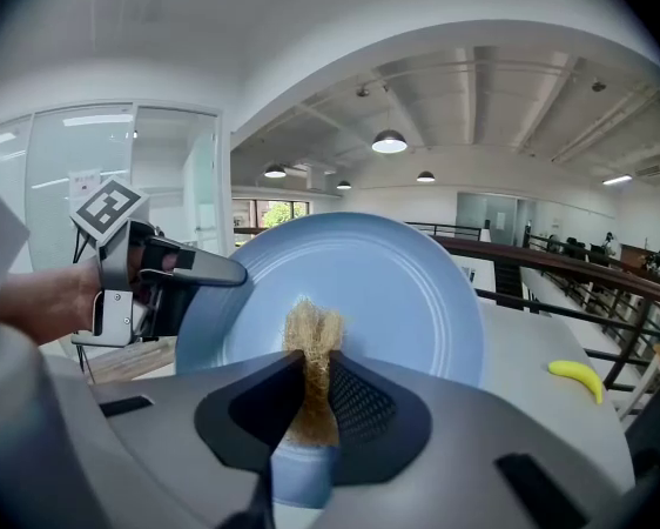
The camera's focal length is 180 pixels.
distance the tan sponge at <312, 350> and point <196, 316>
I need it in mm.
Close to 158 millimetres.
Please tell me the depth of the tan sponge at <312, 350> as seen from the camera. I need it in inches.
Somewhere near 4.1 inches.
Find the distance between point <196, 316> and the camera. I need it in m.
It's 0.170 metres away.
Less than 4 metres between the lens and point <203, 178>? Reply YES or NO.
YES
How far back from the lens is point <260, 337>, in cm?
Estimated at 18.9 centimetres.
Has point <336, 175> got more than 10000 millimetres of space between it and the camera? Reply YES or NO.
NO
